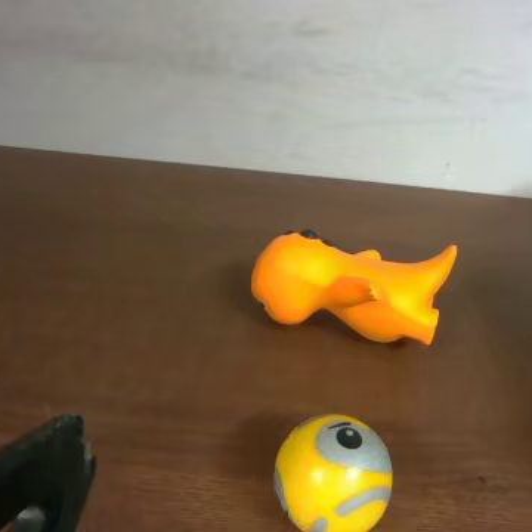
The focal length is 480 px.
- vertical distance from gripper axis to the yellow ball (tool frame), in millimeters?
- Down by 104 mm.
- Relative to my fingertips, how far to the side is the orange toy, in millimeters?
- Right by 34 mm.
- How far must I translate sideways so my jaws align with the yellow ball, in millimeters?
- Right by 5 mm.
